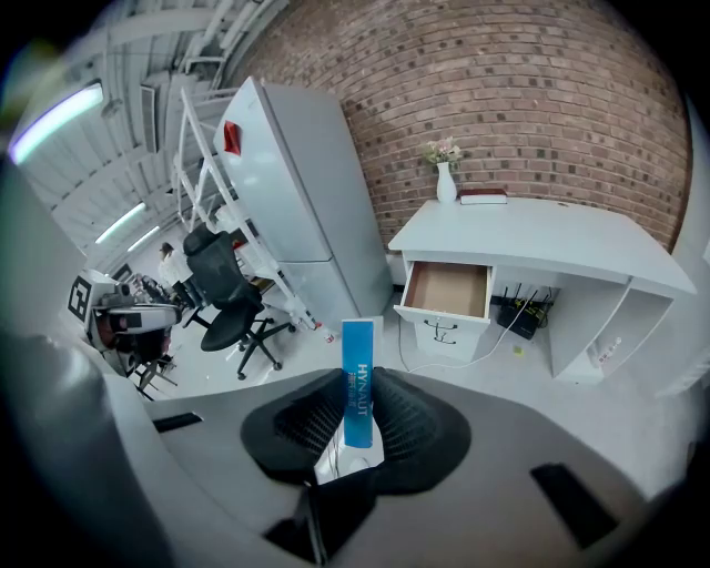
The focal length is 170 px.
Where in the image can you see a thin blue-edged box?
(357, 350)

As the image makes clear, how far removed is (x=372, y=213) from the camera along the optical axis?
1.12 metres

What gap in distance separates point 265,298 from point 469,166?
2225mm

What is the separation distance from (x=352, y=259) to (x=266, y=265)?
63.2cm

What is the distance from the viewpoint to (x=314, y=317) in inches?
56.77

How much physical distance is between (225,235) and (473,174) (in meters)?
1.77

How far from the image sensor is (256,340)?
4.329ft

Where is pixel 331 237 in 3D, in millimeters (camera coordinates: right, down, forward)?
(-135, -236, 814)

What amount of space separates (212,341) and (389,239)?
1.60 meters

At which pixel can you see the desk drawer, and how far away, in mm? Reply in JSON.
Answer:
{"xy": [449, 292], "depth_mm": 654}

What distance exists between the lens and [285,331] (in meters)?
1.58

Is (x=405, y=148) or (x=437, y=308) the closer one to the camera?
(x=437, y=308)

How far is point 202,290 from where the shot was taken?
3.888 ft

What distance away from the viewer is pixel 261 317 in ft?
6.08

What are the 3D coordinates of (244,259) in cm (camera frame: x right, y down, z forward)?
(-98.6, -22.9, 129.2)

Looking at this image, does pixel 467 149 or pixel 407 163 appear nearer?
pixel 467 149

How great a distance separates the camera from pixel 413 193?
3.236ft

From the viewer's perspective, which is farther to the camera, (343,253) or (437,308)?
(343,253)

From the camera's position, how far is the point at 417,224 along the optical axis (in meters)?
0.69
